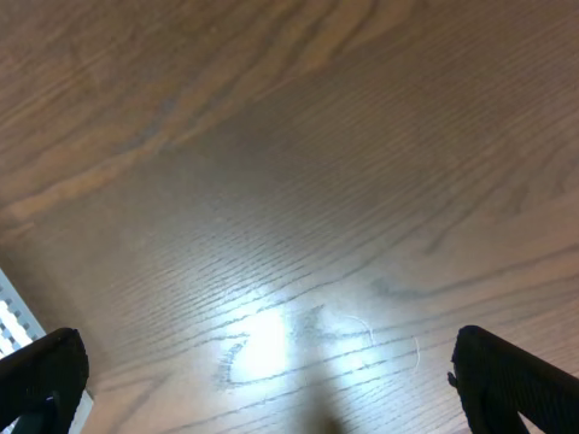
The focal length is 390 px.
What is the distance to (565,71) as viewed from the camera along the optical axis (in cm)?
30.3

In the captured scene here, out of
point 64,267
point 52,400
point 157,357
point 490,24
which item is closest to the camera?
point 52,400

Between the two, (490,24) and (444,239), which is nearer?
(490,24)

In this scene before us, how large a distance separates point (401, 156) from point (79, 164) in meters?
0.263

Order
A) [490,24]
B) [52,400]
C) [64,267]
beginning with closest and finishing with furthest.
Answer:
[52,400]
[490,24]
[64,267]

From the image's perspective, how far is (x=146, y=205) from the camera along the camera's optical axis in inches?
12.70

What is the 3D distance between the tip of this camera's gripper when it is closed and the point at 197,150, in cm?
24.4

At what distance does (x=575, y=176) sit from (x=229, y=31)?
294 mm

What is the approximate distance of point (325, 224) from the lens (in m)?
0.331

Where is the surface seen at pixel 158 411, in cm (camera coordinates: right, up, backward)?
(-13.0, -19.4, -37.9)

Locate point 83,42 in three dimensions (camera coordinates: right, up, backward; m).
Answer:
(-0.158, 0.134, -0.287)

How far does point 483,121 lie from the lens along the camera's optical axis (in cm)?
31.1

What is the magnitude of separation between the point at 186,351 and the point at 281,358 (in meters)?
0.089

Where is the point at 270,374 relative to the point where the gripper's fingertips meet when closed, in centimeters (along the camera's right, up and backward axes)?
(-1.1, -11.4, -27.5)

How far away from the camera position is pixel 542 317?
1.178 feet

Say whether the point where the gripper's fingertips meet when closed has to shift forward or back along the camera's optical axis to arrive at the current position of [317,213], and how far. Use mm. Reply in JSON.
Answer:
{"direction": "forward", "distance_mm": 234}

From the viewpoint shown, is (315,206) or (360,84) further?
(315,206)

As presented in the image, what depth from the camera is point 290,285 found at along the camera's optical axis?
13.57 inches

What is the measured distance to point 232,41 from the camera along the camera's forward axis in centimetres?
29.1

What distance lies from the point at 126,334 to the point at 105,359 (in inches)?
1.43

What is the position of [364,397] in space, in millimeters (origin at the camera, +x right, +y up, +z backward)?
(71, -172, -378)

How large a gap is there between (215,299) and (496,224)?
24.7cm

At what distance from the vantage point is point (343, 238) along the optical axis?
0.334 m

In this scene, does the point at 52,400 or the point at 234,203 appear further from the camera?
the point at 234,203

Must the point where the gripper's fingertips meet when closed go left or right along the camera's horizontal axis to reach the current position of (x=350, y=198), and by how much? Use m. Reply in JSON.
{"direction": "right", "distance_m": 0.056}

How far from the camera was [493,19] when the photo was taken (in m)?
0.292

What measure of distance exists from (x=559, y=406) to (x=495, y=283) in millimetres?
314
